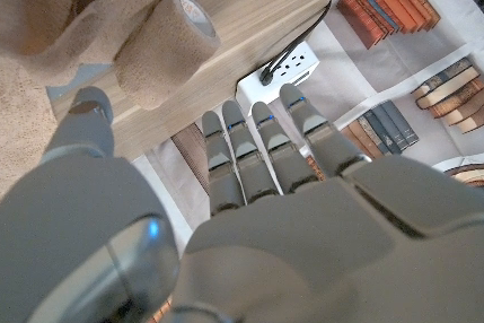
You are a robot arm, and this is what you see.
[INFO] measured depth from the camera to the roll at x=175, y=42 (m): 0.17
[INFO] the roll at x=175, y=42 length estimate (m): 0.08
